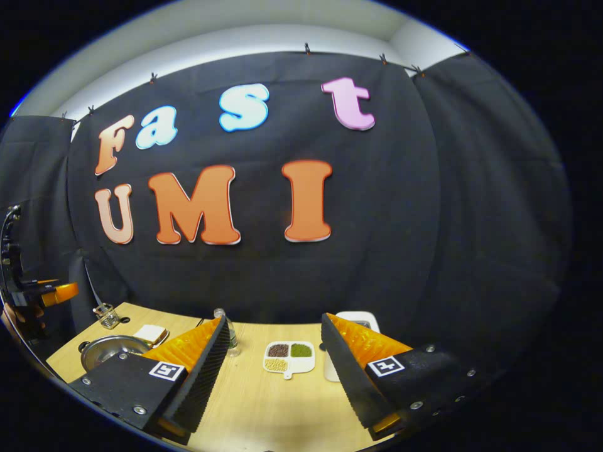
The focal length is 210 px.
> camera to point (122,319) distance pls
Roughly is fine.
534mm
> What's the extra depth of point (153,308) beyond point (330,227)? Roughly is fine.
118mm
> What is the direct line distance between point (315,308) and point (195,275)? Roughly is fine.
462mm
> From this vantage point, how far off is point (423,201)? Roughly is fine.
593mm
